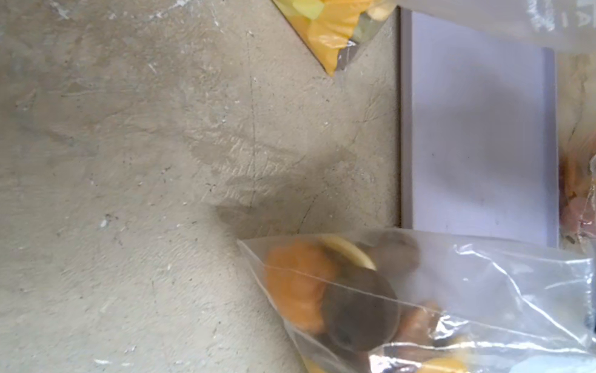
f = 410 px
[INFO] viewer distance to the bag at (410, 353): 0.162 m
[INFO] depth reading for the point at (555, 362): 0.181 m
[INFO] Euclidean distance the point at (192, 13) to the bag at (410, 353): 0.163 m
